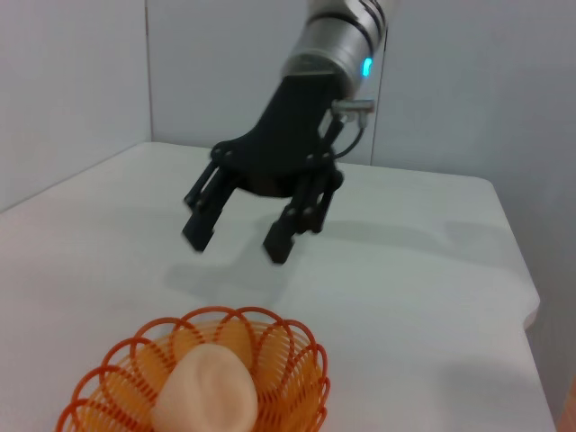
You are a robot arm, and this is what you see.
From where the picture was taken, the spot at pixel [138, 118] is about 34 inches away.
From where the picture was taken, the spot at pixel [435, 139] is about 32 inches away.
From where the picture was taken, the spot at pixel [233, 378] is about 12 inches away.
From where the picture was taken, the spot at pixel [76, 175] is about 29 inches away.
